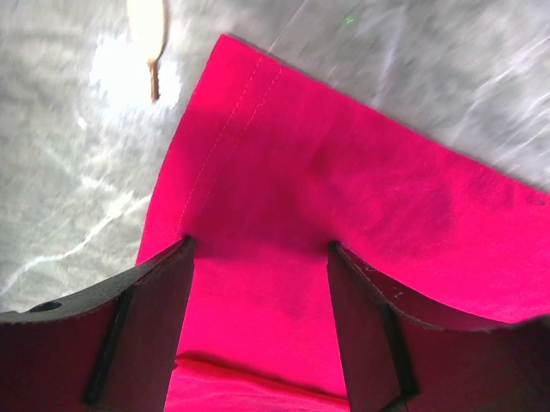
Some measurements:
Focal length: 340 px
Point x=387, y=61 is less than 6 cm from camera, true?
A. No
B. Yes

A.

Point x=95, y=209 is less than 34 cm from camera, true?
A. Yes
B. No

A.

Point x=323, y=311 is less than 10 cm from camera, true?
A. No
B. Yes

A.

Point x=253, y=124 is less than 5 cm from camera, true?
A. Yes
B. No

B.

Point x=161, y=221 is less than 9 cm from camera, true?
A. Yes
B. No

B.

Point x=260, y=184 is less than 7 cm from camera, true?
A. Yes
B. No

B.

